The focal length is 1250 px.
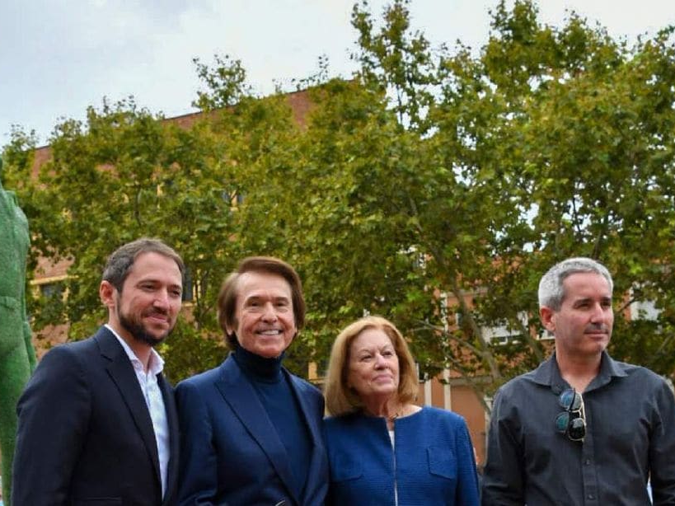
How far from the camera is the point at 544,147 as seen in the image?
20.5m

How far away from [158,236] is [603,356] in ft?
64.8

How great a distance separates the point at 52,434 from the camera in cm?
406

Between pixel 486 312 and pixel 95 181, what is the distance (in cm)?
981

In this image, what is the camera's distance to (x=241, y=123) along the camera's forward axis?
1238 inches

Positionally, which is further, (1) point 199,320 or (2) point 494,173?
(1) point 199,320

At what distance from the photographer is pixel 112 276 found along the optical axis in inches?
177

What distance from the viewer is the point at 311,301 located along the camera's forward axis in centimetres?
2189

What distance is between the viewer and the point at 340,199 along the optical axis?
20.6 meters

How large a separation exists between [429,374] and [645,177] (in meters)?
5.35

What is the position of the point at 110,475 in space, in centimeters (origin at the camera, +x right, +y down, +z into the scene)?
(-75, 74, 413)

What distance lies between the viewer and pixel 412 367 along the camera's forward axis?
16.9 ft

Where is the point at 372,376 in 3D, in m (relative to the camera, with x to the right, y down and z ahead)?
(0.14, 0.49, 4.96)

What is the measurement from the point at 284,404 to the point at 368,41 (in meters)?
21.0

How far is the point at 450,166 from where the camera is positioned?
854 inches

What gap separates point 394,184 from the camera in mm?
20797

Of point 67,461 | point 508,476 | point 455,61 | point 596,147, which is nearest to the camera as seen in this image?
point 67,461

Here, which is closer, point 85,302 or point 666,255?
point 666,255

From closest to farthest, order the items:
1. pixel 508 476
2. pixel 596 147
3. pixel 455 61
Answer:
pixel 508 476, pixel 596 147, pixel 455 61

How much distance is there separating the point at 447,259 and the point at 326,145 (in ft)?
12.9

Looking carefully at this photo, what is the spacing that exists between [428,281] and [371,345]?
16370 mm

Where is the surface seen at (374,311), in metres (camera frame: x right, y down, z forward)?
(0.64, 1.02, 21.70)

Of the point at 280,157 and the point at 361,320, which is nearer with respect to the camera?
the point at 361,320
